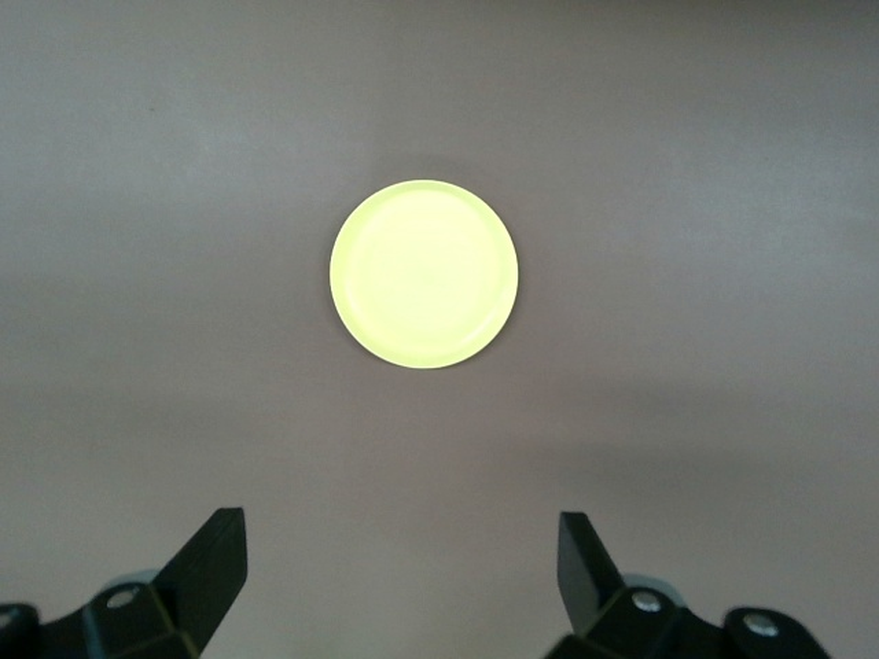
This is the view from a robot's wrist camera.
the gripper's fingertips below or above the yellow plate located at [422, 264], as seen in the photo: Below.
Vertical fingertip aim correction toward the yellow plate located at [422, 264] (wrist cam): Up.
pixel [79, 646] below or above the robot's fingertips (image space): Below.
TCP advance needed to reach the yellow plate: 38 cm.
